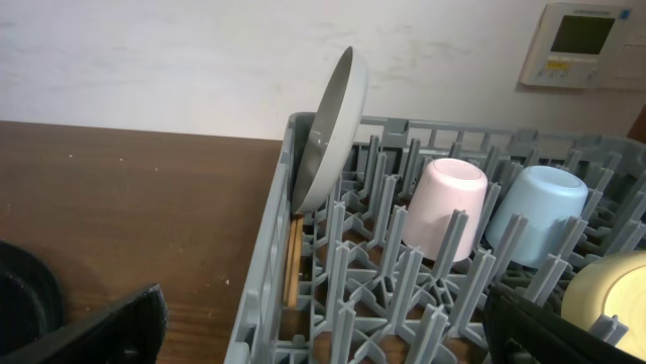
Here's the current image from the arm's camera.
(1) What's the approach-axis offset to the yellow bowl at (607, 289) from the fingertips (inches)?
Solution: 3.7 inches.
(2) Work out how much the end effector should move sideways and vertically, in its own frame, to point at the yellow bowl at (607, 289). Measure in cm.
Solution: 18.8 centimeters right, 8.3 centimeters down.
